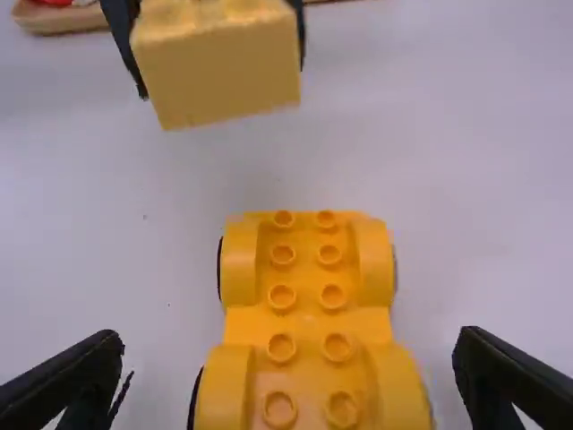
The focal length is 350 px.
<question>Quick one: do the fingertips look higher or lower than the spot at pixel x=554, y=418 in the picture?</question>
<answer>higher</answer>
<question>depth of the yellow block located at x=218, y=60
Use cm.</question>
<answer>7.0</answer>
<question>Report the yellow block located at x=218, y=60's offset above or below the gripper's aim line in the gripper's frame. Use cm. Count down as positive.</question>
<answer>-7.1</answer>
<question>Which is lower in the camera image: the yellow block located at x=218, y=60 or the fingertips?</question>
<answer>the fingertips</answer>
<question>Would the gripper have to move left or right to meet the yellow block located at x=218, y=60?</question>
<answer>left</answer>
